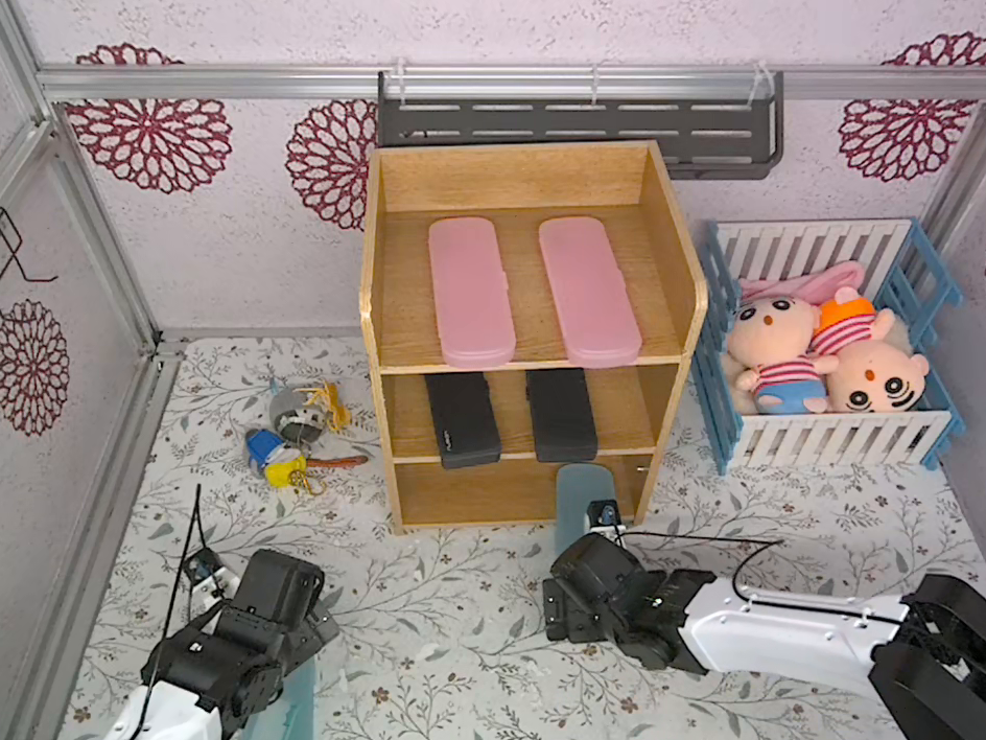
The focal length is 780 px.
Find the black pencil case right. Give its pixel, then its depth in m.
(565, 391), 0.925 m
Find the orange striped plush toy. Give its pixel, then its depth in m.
(867, 367), 1.007 m
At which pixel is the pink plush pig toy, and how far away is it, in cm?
(771, 328), 103.0 cm
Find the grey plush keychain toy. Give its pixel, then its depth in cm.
(297, 423), 105.2 cm
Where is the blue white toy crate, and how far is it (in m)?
(909, 276), 1.154 m
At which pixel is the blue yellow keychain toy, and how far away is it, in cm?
(284, 466), 103.4 cm
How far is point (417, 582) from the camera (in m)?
0.971
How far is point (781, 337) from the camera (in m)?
1.036
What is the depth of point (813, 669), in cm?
55.5
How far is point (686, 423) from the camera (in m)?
1.134
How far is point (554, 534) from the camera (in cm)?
99.3
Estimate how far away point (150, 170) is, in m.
1.060
